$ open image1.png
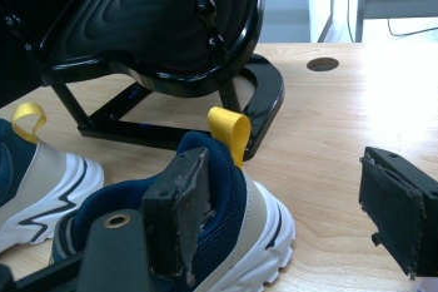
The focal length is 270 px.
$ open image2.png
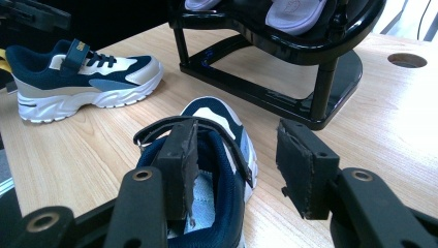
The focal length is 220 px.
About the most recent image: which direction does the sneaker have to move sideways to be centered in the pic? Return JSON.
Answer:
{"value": "right"}
